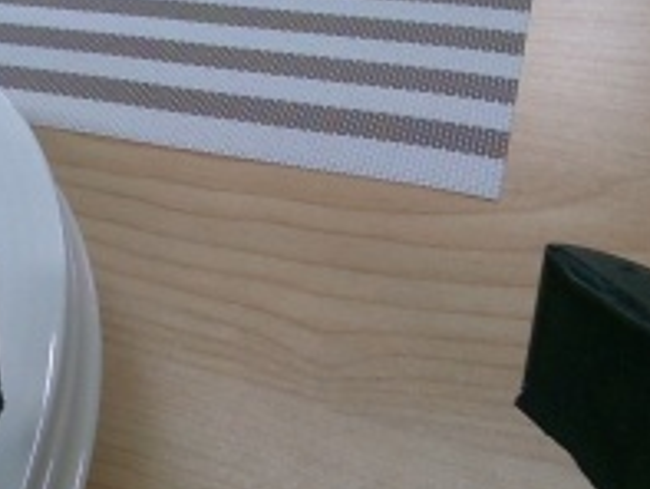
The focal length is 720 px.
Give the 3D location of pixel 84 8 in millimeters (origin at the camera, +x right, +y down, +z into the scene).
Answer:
(-90, -88, 256)

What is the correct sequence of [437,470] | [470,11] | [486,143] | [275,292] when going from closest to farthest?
[437,470] < [275,292] < [486,143] < [470,11]

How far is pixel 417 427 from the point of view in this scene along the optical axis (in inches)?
6.28

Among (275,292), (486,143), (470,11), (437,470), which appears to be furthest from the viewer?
(470,11)

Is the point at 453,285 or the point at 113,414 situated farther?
the point at 453,285

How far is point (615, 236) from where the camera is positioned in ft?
0.628

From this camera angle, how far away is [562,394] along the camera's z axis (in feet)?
0.305

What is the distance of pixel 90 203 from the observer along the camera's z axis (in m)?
0.199

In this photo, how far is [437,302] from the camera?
0.179 metres

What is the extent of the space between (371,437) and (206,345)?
0.144ft

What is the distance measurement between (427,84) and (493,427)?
11.0 centimetres

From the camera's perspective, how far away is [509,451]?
0.157 metres

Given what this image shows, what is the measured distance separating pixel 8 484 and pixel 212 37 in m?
0.176

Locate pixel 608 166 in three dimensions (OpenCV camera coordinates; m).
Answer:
(0.074, -0.021, 0.205)

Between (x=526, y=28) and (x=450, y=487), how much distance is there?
6.02 inches

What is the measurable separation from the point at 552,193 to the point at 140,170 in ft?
0.372

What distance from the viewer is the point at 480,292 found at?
0.593ft

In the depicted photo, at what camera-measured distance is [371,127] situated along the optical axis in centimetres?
21.5

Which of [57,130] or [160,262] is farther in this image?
[57,130]

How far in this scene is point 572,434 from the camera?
0.092 meters

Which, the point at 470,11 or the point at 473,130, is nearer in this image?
the point at 473,130

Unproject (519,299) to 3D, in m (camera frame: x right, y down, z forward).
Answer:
(0.045, 0.013, 0.180)

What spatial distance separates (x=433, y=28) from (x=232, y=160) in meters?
0.084
